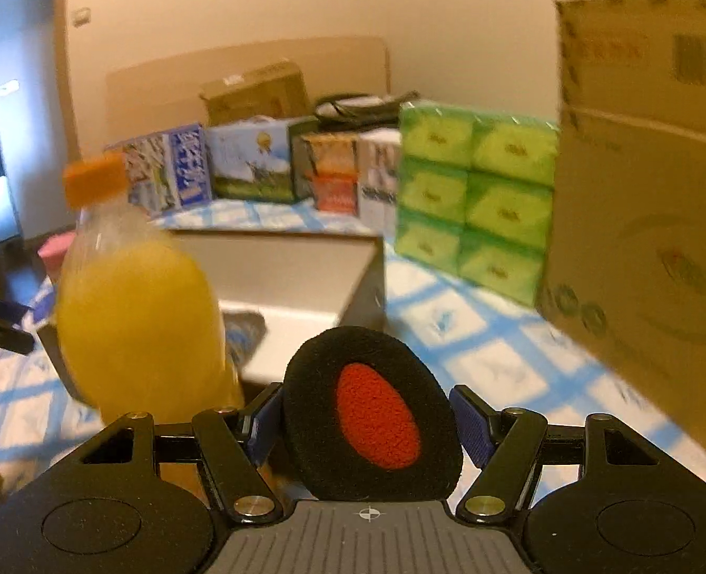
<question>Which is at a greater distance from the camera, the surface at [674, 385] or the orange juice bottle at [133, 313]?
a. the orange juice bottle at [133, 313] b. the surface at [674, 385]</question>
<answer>b. the surface at [674, 385]</answer>
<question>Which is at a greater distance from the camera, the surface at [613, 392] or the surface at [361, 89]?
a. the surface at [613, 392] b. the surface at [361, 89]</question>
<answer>b. the surface at [361, 89]</answer>
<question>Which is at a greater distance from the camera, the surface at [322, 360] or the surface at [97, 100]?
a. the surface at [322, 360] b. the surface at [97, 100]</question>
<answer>b. the surface at [97, 100]</answer>
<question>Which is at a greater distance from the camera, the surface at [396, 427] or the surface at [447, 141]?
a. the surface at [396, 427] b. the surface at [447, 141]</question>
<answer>b. the surface at [447, 141]</answer>
